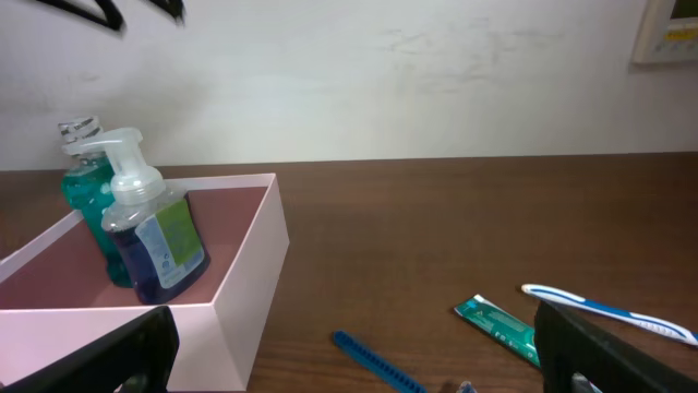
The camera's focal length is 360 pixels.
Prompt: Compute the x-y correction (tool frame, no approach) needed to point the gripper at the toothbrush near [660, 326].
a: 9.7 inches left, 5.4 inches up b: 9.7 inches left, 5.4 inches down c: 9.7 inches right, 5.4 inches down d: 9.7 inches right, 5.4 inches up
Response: c

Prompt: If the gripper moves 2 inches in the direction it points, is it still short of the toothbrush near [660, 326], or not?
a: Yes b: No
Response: a

